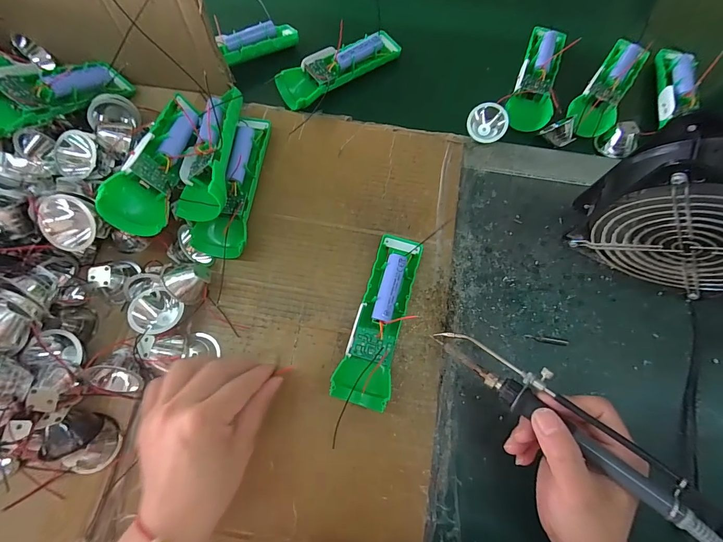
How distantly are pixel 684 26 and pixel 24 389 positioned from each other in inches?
40.55

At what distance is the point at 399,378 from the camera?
1.057 ft

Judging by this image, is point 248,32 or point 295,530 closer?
point 295,530

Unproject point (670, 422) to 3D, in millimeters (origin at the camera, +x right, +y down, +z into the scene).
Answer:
(282, 138, 313)

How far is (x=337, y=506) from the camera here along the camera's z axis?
0.291 metres

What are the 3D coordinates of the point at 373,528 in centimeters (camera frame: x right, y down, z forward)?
(1.0, 21.2, 28.3)

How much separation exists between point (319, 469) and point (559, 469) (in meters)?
0.190

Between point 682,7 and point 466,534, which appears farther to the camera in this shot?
point 682,7

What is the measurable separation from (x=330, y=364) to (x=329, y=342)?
0.067 feet

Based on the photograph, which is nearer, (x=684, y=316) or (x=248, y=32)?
(x=684, y=316)

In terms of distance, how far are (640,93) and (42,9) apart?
640 millimetres

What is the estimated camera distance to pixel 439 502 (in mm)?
295

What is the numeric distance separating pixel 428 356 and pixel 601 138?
30.7cm

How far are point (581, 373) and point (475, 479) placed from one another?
0.462ft

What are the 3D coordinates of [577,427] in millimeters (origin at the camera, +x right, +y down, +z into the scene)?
(146, 106, 233)

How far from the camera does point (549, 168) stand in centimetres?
37.4

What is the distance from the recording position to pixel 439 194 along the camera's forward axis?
0.369 meters

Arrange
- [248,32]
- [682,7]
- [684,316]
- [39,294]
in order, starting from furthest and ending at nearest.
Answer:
1. [682,7]
2. [248,32]
3. [684,316]
4. [39,294]

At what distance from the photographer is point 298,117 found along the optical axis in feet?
1.312

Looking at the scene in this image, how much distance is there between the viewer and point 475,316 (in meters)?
0.343

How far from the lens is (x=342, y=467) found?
0.993 ft

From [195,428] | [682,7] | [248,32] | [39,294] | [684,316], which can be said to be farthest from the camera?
[682,7]

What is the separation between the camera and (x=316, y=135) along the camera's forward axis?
1.301ft
